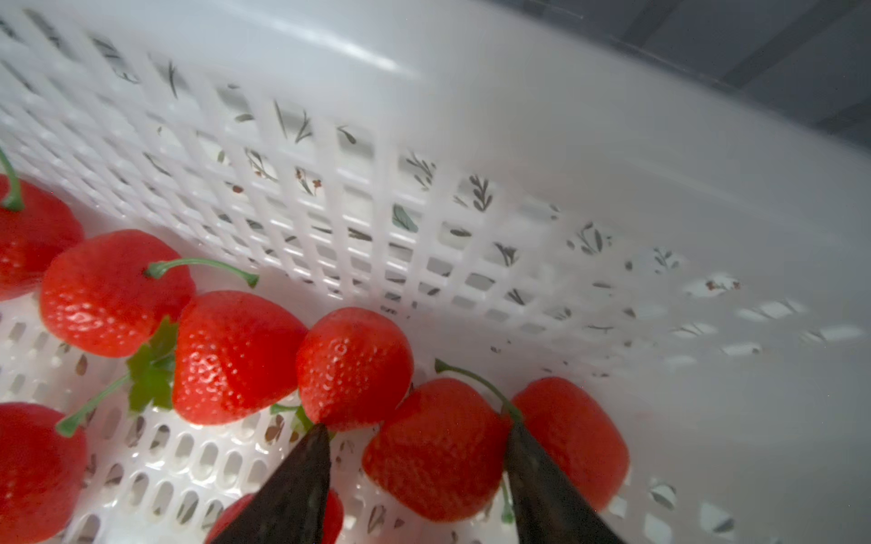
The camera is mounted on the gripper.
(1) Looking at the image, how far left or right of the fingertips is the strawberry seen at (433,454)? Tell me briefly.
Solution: Around 0.003 meters to the right.
